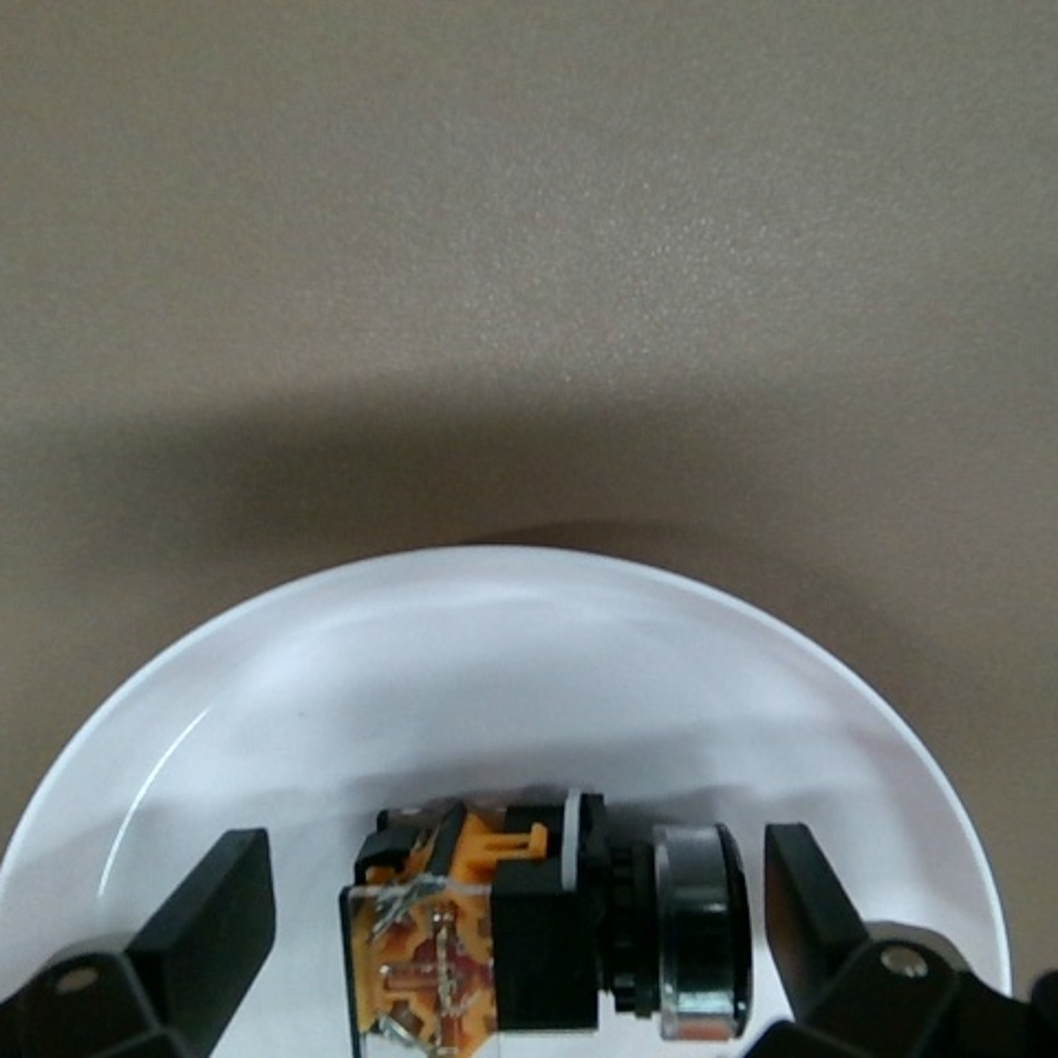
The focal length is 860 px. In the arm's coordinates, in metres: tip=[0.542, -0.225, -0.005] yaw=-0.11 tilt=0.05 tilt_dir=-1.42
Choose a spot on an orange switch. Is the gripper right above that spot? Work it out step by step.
Orange switch: at (525, 926)
Spot straight below the gripper: (517, 842)
Error right in the image ≈ 0.003 m
Error up in the image ≈ 0.000 m
Image right, in the arm's axes = (cos(yaw), sin(yaw)) = (cos(-0.11), sin(-0.11)) = (0.994, -0.110)
Image up, in the arm's axes = (-sin(yaw), cos(yaw)) = (0.110, 0.994)
Move = error right × image right + error up × image up = 0.003 × (0.994, -0.110) + 0.000 × (0.110, 0.994) = (0.003, 0.000) m
Goal = tip + move = (0.542, -0.225) + (0.003, 0.000) = (0.545, -0.225) m
Distance to move = √(0.003² + 0.000²) = 0.003 m
Lined up (within 0.02 m)? 0.003 < 0.02, so yes
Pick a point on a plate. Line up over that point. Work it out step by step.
Plate: at (525, 662)
Spot straight below the gripper: (517, 842)
Error right in the image ≈ 0.003 m
Error up in the image ≈ 0.038 m
Image right, in the arm's axes = (cos(yaw), sin(yaw)) = (cos(-0.11), sin(-0.11)) = (0.994, -0.110)
Image up, in the arm's axes = (-sin(yaw), cos(yaw)) = (0.110, 0.994)
Move = error right × image right + error up × image up = 0.003 × (0.994, -0.110) + 0.038 × (0.110, 0.994) = (0.007, 0.037) m
Goal = tip + move = (0.542, -0.225) + (0.007, 0.037) = (0.549, -0.188) m
Distance to move = √(0.007² + 0.037²) = 0.038 m
Lined up to begin with (within 0.02 m)? 0.038 ≥ 0.02, so no
